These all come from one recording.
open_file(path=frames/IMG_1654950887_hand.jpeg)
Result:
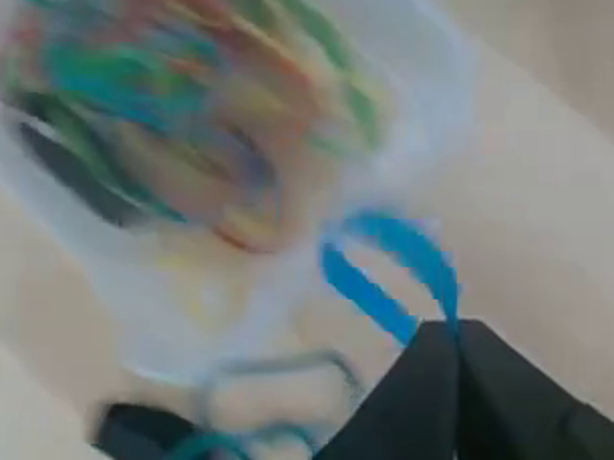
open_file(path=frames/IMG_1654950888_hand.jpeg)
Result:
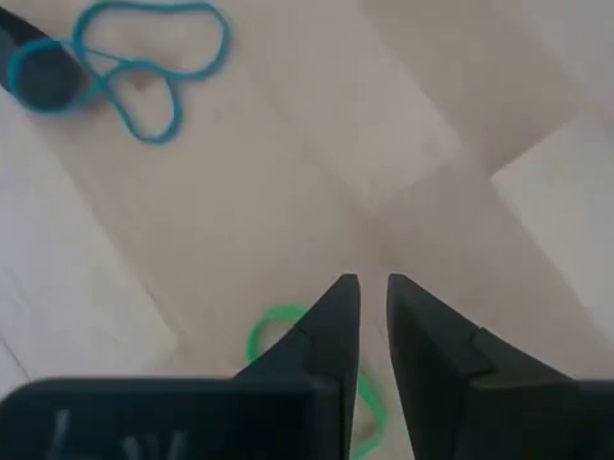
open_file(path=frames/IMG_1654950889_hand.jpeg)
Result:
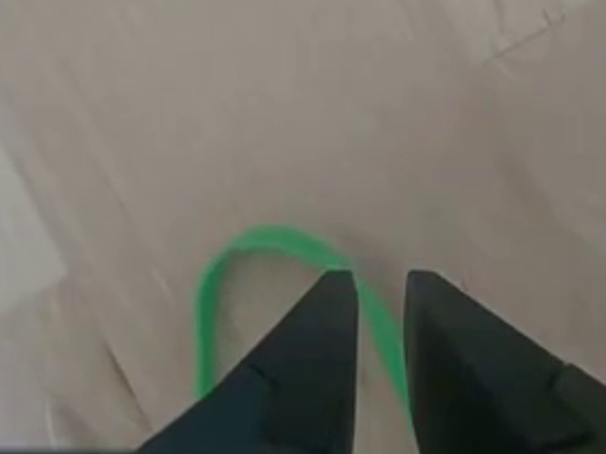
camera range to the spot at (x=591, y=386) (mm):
70
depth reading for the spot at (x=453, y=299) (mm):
93
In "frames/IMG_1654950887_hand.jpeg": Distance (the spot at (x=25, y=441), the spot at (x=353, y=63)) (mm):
214
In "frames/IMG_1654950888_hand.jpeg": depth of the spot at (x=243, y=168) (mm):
172
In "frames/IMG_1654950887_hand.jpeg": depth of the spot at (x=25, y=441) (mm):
292
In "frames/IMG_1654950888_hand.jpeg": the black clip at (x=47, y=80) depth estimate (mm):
169
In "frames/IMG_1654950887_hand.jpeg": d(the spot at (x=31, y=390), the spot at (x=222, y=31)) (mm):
173
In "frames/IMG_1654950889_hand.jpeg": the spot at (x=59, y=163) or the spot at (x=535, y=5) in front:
spot at (x=535, y=5)
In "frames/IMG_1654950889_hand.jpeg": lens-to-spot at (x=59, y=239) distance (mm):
155
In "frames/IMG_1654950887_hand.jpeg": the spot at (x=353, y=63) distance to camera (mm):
269
